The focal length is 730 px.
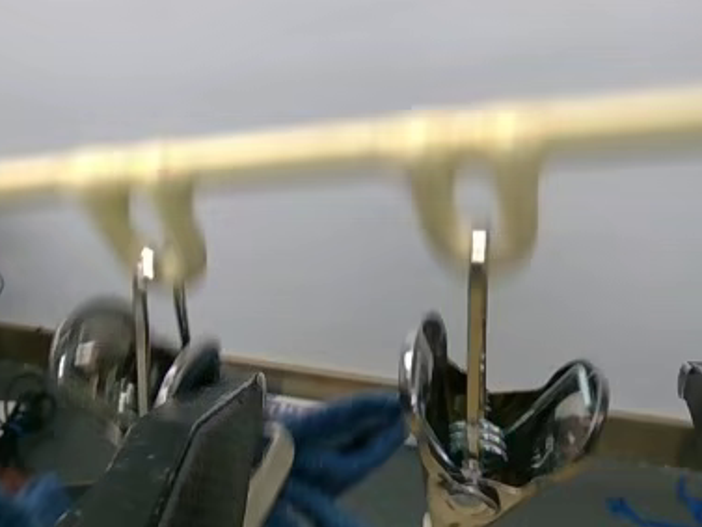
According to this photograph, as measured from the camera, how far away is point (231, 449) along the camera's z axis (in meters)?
0.091

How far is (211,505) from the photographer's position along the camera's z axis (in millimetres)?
80

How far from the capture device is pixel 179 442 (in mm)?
78

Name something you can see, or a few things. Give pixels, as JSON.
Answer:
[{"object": "empty metal clip", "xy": [472, 459]}]

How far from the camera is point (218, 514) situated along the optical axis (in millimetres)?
83

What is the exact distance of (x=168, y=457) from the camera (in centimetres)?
7.6

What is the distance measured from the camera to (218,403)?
0.091m

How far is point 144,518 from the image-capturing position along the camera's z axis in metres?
0.067
